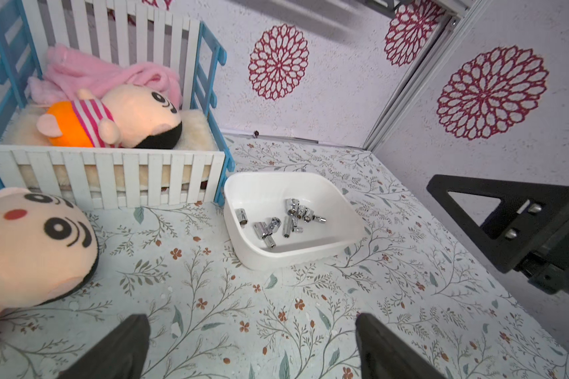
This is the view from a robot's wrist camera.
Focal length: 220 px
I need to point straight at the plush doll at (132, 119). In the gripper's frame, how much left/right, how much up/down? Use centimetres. The alignment correction needed for the plush doll at (132, 119) in the gripper frame is 16.9 cm left and 4.0 cm up.
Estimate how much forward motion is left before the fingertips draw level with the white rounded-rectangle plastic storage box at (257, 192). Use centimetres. The white rounded-rectangle plastic storage box at (257, 192) is 31.6 cm ahead.
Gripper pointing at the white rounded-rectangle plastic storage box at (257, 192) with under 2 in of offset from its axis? Nope.
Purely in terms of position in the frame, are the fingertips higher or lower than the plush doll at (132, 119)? In the frame, the fingertips appear lower than the plush doll at (132, 119).
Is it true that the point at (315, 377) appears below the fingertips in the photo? Yep.
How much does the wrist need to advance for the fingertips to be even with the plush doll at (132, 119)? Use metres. Estimated 0.257 m.
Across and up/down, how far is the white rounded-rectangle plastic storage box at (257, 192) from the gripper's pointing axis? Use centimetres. The in-plane displacement from the gripper axis to the white rounded-rectangle plastic storage box at (257, 192) amounts to 0.1 cm right and 9.3 cm down.
